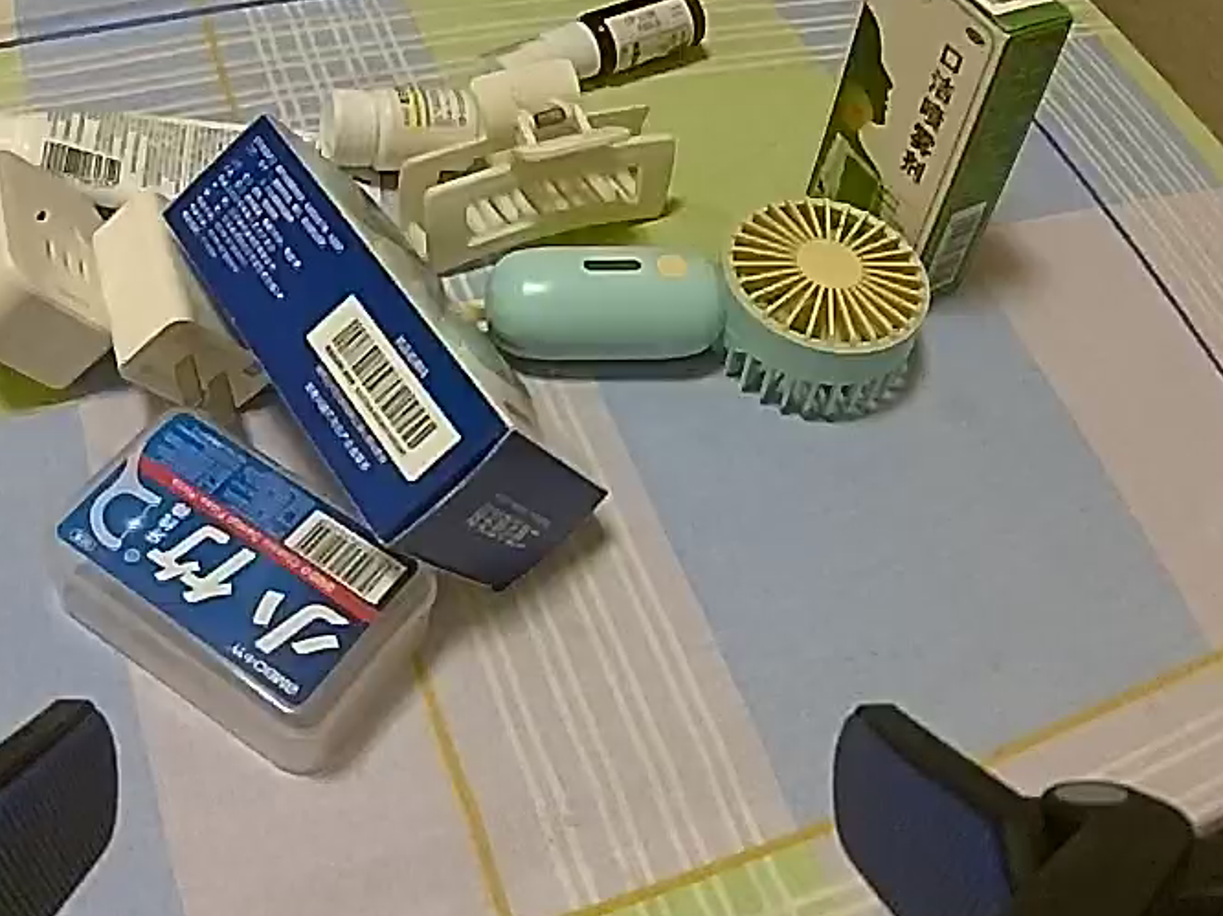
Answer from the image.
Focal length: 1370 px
Moving the white plug adapters at [26, 272] over to the toothed white clip at [540, 178] requires a horizontal shift in the frame to the right.
Since the white plug adapters at [26, 272] won't move, the blue carton at [347, 344] must go to the left in the image to meet it.
Vertical direction in the photo, the toothed white clip at [540, 178] to the blue carton at [347, 344]: down.
